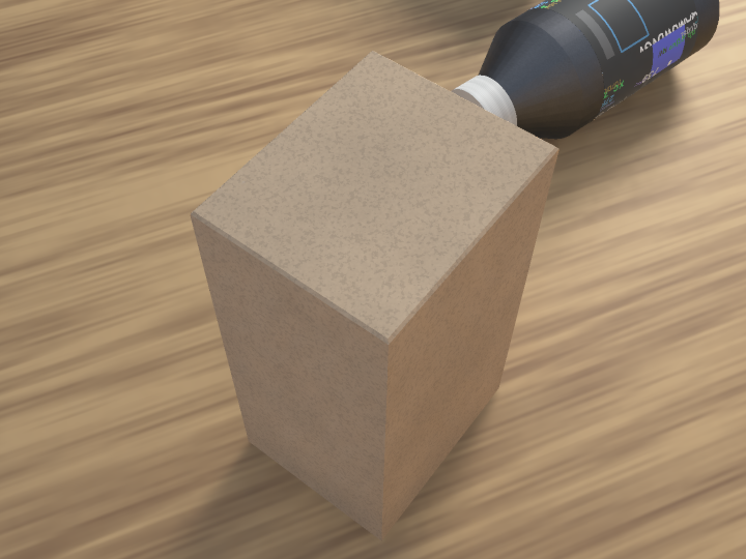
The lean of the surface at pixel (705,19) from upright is 21 deg.
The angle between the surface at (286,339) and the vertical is 0 deg.
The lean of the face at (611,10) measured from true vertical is 74 deg.
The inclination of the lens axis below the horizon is 56 deg.
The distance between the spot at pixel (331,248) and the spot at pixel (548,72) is 19 centimeters.
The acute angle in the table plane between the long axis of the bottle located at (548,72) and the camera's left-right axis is 39 deg.
